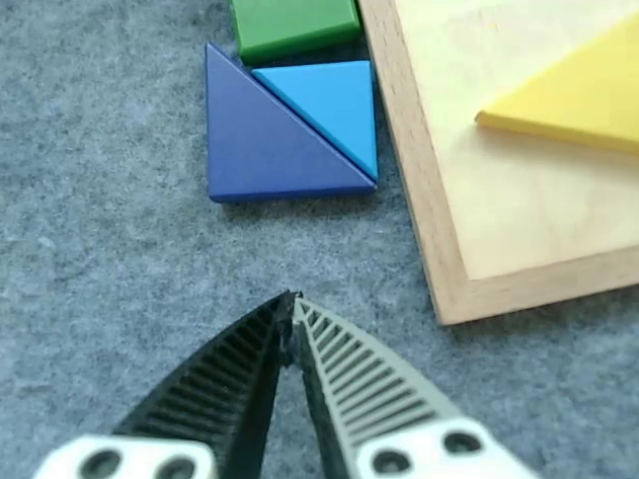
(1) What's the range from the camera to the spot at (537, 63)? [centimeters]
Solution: 12.7 cm
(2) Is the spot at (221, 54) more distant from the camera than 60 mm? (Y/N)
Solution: Y
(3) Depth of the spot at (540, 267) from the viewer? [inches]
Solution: 4.6 in
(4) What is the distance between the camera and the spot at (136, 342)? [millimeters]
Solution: 138 mm
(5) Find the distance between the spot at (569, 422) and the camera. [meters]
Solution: 0.122 m
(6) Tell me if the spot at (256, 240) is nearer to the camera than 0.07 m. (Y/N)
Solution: N
